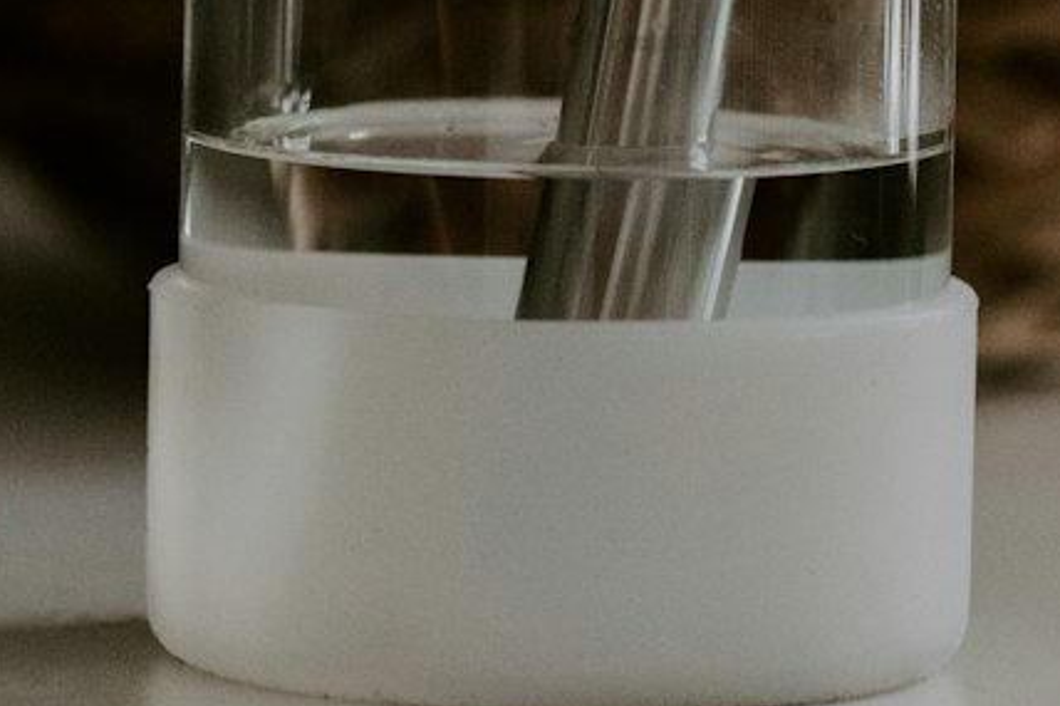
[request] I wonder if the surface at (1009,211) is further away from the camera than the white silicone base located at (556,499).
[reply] yes
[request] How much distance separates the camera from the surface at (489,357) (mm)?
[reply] 614 millimetres
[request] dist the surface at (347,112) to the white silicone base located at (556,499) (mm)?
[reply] 45 millimetres
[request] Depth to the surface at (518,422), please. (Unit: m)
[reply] 0.613 metres
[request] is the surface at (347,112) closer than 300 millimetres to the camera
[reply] no
